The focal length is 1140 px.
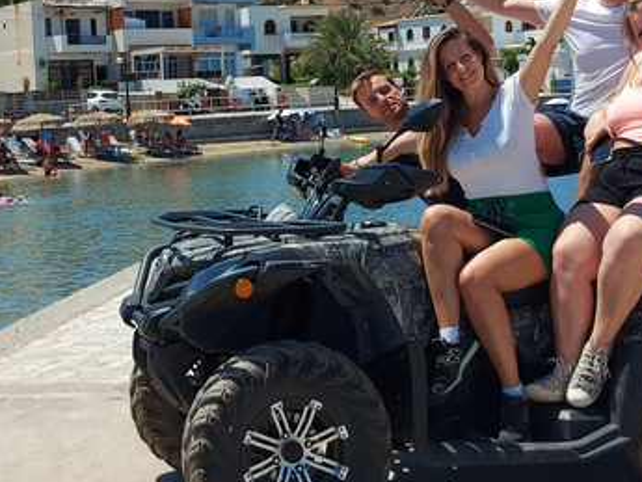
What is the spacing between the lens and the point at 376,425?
4372mm

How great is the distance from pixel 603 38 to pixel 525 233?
1.51 meters

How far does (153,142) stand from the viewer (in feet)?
165

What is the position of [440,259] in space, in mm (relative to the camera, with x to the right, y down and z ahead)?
(457, 69, 4516)

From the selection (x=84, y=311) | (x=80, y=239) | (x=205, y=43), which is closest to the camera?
(x=84, y=311)

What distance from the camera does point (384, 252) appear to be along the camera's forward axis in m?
4.53

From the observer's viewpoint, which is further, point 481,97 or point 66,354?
point 66,354

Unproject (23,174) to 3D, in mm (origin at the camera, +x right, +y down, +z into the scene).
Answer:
(-11005, -2456, 41228)

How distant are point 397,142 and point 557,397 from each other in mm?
1237

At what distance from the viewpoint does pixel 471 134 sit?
15.9ft

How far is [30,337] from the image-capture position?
28.8 ft

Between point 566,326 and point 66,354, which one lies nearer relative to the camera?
point 566,326

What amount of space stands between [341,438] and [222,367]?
0.52m

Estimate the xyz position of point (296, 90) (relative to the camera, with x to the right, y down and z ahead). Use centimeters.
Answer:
(-140, -875, 6597)

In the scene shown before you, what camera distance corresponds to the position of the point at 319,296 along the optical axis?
474 cm

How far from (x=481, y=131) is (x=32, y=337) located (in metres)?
5.11

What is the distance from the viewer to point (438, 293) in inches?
178

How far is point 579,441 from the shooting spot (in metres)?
4.58

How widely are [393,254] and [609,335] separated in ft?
2.88

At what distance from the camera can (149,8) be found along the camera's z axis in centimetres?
7309

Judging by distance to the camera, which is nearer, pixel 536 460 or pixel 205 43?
pixel 536 460

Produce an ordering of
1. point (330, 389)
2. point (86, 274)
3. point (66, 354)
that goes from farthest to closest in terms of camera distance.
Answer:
point (86, 274) → point (66, 354) → point (330, 389)

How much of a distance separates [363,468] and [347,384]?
0.32 m
